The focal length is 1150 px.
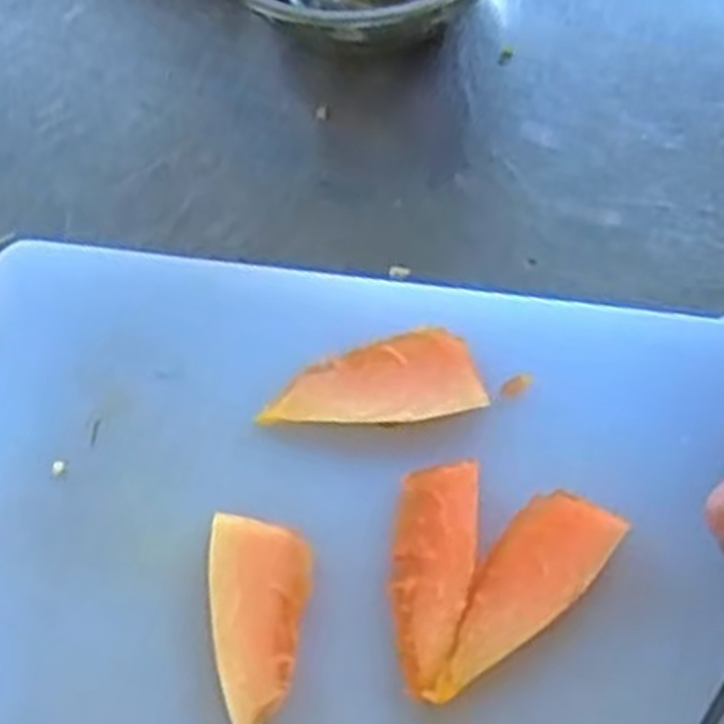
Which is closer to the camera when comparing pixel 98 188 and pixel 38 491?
pixel 38 491

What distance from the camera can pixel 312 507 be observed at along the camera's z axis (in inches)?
11.76

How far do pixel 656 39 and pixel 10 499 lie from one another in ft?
0.772

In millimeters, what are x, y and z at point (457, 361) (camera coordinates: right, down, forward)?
(26, 0, 311)

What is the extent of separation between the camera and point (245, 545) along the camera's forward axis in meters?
0.293

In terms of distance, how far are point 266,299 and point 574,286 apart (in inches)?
3.44

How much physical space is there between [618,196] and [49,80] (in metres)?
0.182

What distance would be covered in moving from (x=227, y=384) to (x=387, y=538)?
62 millimetres

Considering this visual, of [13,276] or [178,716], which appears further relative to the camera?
[13,276]

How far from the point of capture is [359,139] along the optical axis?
13.96 inches

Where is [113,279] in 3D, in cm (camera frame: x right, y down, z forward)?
(-7.0, -2.3, 33.0)

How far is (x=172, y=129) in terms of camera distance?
1.186 ft

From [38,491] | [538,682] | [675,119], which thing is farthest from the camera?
[675,119]

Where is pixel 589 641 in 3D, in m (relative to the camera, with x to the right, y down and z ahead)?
(0.056, 0.069, 0.280)

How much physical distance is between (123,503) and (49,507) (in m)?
0.020

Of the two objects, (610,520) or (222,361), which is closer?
(610,520)

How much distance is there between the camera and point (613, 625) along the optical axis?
281mm

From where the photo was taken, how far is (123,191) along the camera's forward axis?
1.167 ft

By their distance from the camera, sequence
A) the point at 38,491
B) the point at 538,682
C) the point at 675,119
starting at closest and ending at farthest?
the point at 538,682 → the point at 38,491 → the point at 675,119

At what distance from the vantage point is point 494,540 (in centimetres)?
29.0

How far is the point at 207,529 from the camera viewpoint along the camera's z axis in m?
0.298

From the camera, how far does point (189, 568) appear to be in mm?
296
